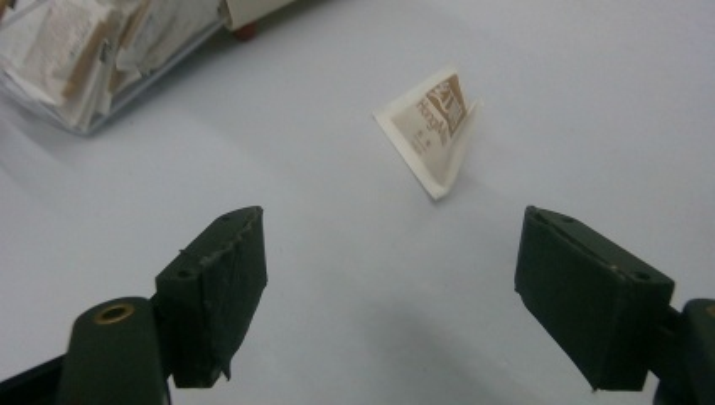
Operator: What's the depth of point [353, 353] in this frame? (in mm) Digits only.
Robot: 136
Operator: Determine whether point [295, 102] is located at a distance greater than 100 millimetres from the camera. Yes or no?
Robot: yes
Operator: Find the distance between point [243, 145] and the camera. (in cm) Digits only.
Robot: 19.5
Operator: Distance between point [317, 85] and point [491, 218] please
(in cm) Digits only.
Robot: 12.9
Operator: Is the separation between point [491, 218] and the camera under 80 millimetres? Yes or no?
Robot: no
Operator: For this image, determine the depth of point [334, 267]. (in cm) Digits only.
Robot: 15.6
